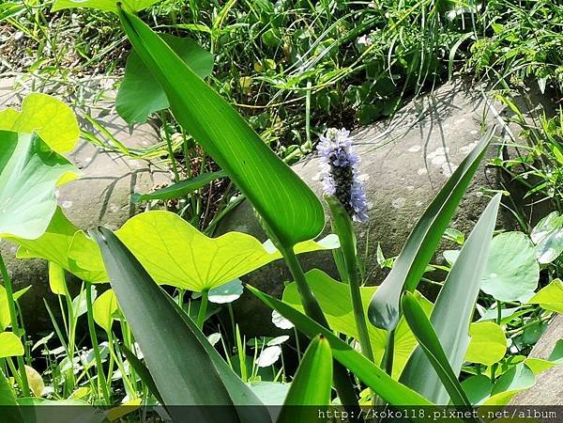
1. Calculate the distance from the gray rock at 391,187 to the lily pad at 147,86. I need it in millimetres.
about 220 millimetres
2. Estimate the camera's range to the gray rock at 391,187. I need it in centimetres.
about 100 centimetres
